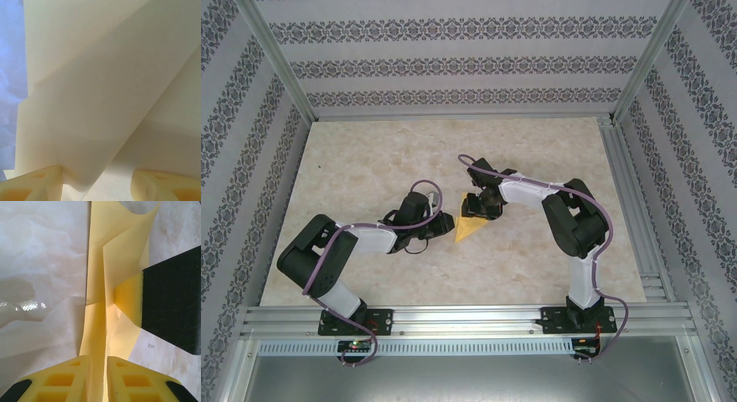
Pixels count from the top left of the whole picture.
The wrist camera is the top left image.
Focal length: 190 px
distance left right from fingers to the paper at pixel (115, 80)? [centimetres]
right 0.5cm
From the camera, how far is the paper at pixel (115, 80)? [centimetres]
7.1cm
